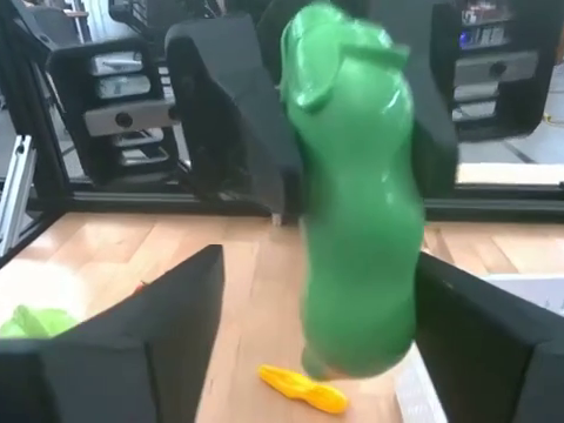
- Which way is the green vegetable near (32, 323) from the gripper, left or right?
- Confirmed: left.
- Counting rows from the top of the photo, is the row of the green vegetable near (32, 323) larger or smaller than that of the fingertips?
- The row number is larger for the green vegetable near (32, 323).
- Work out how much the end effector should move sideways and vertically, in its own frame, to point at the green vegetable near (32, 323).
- The gripper should go 19.1 cm to the left and 12.6 cm down.
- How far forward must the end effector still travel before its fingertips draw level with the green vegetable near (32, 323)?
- Approx. 13.9 cm.
